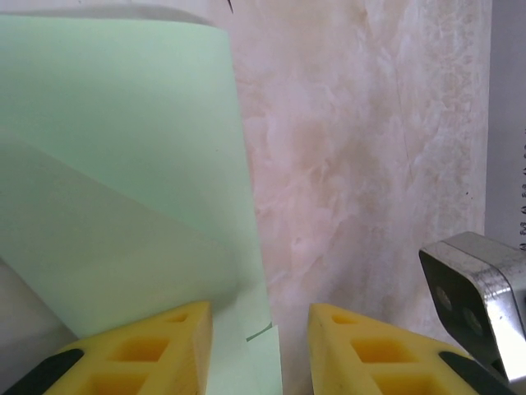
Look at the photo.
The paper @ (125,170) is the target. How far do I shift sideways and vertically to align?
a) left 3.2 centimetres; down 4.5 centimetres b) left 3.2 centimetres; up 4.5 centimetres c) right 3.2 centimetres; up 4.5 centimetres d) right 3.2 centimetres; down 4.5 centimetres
b
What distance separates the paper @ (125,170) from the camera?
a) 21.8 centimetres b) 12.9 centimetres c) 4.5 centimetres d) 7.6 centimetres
d
